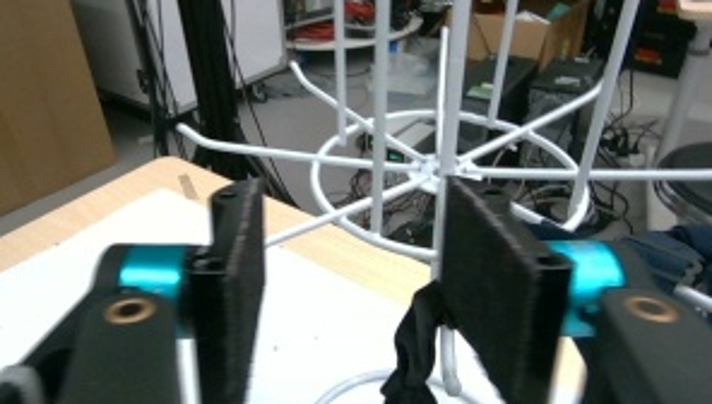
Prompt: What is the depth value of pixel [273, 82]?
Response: around 8.6 feet

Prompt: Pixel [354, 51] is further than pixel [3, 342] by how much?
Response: around 8.3 feet

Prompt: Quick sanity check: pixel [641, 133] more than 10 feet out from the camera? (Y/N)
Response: N

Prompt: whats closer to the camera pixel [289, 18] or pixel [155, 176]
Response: pixel [155, 176]

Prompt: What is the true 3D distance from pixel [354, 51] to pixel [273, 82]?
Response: around 1.8 feet

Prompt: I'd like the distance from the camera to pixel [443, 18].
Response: around 9.2 feet

